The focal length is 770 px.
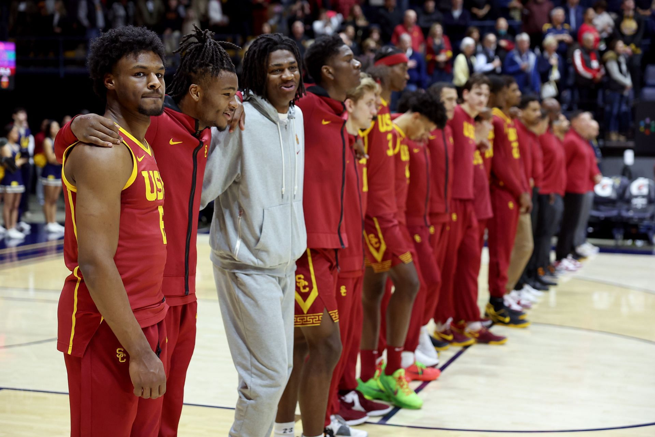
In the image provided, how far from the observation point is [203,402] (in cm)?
473

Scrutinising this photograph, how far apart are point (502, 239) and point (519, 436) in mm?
3033

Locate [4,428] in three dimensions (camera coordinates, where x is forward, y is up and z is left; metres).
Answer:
(4.17, -1.14, 1.76)

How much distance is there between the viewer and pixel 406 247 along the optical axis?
187 inches

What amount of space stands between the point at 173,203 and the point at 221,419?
203 centimetres

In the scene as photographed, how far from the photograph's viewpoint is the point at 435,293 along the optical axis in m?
5.50

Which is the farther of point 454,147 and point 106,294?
point 454,147

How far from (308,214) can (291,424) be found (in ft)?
3.38

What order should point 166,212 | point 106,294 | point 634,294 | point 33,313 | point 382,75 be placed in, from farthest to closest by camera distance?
point 634,294
point 33,313
point 382,75
point 166,212
point 106,294

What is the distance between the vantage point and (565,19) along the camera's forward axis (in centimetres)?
1507

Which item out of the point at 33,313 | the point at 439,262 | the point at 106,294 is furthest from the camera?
the point at 33,313

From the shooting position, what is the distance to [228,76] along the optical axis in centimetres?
296

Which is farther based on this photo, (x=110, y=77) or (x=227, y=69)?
(x=227, y=69)

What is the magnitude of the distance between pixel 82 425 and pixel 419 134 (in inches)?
140

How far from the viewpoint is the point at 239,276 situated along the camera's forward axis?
3.17 meters

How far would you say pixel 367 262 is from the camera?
4785mm

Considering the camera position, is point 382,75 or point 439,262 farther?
point 439,262

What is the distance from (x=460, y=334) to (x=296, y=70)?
3.68 meters

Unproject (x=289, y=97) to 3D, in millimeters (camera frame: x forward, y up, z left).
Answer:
(3320, 523, 163)

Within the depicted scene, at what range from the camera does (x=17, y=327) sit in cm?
664

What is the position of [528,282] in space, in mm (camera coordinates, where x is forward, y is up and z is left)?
(8828, -737, -2321)

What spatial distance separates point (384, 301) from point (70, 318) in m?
3.06

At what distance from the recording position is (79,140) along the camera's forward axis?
7.45ft
